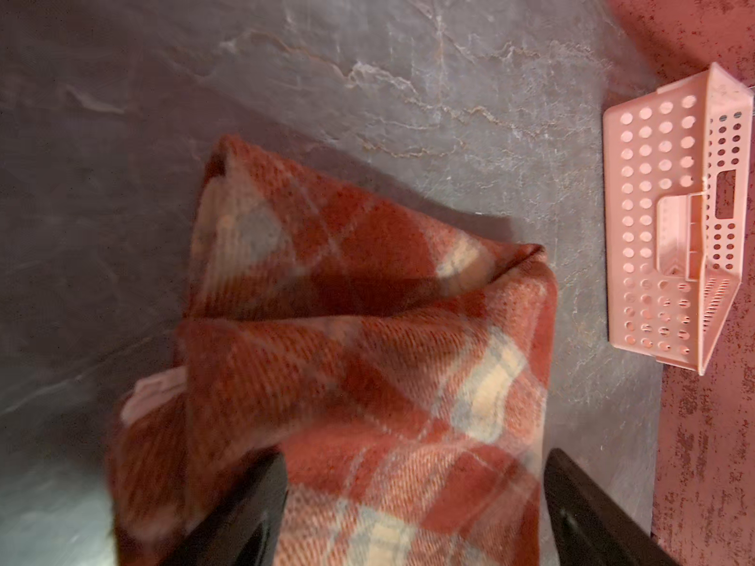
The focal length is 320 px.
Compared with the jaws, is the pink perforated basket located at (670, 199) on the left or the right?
right
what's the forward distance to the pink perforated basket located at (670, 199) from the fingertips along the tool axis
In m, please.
0.23 m
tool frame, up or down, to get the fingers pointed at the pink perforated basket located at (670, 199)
up
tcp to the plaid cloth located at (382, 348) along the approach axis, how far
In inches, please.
1 in
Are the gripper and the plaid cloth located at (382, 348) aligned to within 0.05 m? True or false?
true
